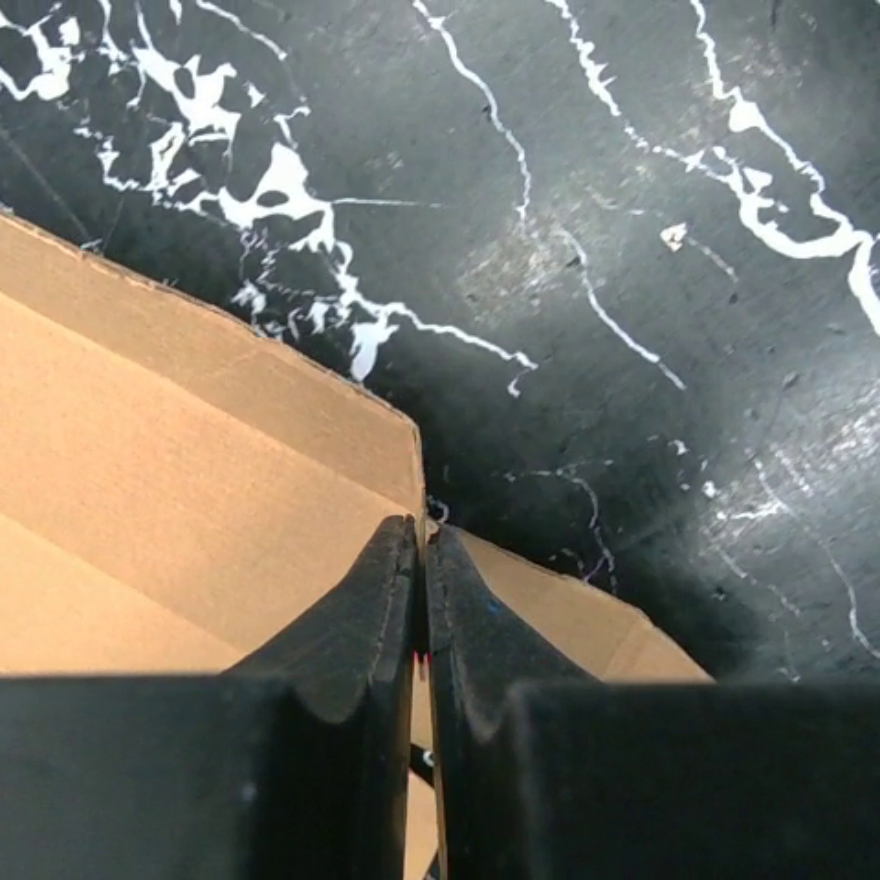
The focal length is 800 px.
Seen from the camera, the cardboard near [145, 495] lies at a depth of 0.219 metres.
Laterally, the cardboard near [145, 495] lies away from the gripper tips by 0.077 metres left.
